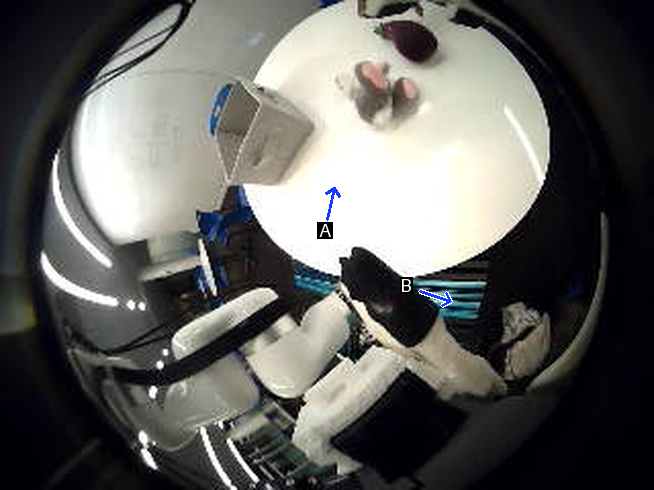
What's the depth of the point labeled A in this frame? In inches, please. 13.6 inches
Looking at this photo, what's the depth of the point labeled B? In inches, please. 10.9 inches
